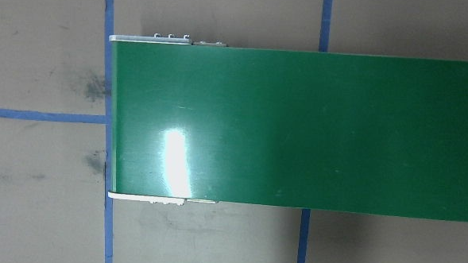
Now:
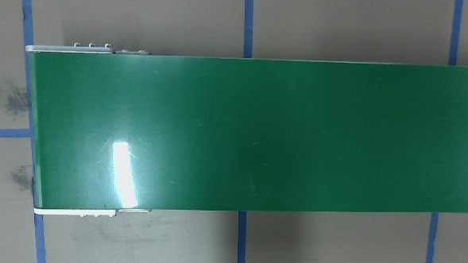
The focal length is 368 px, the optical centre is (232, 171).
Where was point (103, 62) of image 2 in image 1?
[182, 53]
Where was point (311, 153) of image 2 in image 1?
[388, 154]
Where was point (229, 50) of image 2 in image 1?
[304, 43]
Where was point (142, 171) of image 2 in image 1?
[212, 162]
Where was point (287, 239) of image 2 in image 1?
[350, 241]
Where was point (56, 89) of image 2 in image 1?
[135, 78]
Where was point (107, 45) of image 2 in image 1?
[186, 36]
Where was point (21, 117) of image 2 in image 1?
[98, 104]
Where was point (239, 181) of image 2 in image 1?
[308, 179]
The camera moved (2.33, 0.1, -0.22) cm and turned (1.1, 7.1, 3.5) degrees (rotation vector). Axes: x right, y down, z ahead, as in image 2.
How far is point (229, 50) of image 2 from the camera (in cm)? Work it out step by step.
In image 1: (304, 43)
Lens distortion: small
With the camera's turn undone = (304, 43) rotated by (-1.1, -7.1, -3.5) degrees = (250, 50)
Parallax in x = 250 - 229 = 21 px
Pixels from centre = 250 - 232 = 18 px
Depth = (focal length * move right - pixels from centre * move ahead) / parallax = (368 * 2.33 - 18 * (-0.22)) / 21 = (857.44 - (-3.96)) / 21 = 861.4 / 21 = 41.0 cm
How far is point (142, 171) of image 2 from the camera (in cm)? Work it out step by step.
In image 1: (212, 162)
Lens distortion: small
With the camera's turn undone = (212, 162) rotated by (-1.1, -7.1, -3.5) degrees = (165, 172)
Parallax in x = 165 - 142 = 23 px
Pixels from centre = 165 - 232 = -67 px
Depth = (focal length * move right - pixels from centre * move ahead) / parallax = (368 * 2.33 - (-67) * (-0.22)) / 23 = (857.44 - 14.74) / 23 = 842.7 / 23 = 36.6 cm
